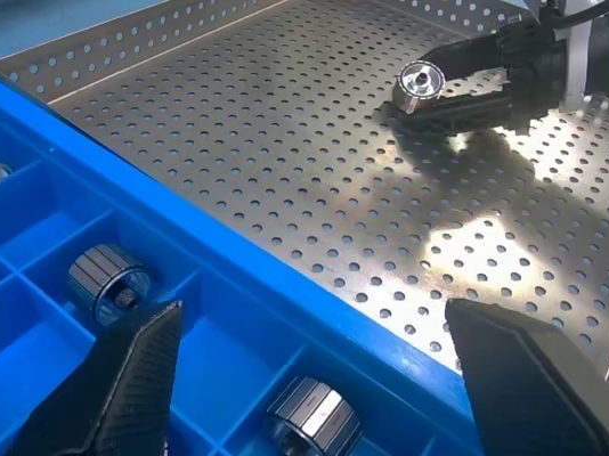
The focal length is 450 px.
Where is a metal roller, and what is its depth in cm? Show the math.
Location: (314, 424)
Endpoints: (277, 397), (348, 454)
Size in pixels = √((348 - 277)² + (454 - 397)²) = 91 px
Real size ≈ 3.2 cm
Distance = focal length × real size / size in pixels = 450 × 3.2 / 91 = 15.8 cm
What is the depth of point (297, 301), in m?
0.16
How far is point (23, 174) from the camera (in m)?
0.22
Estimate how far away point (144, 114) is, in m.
0.33
